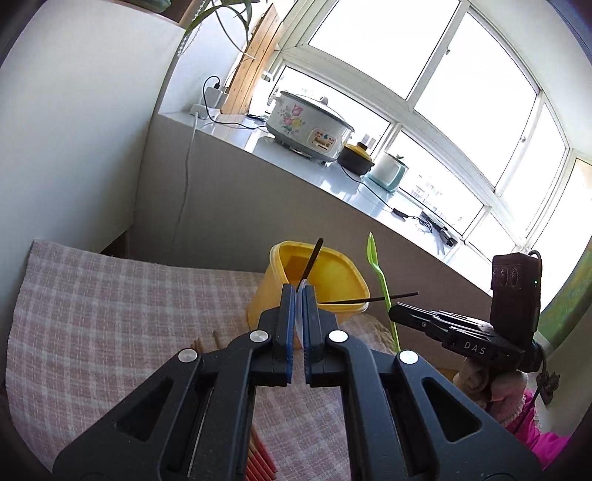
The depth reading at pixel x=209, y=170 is 0.435 m.
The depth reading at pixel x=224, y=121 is 0.574 m.
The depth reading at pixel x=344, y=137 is 0.625 m.
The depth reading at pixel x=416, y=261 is 0.499 m.
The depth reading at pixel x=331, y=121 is 0.564 m.
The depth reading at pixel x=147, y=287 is 0.285 m.
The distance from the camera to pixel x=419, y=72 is 0.849 m.
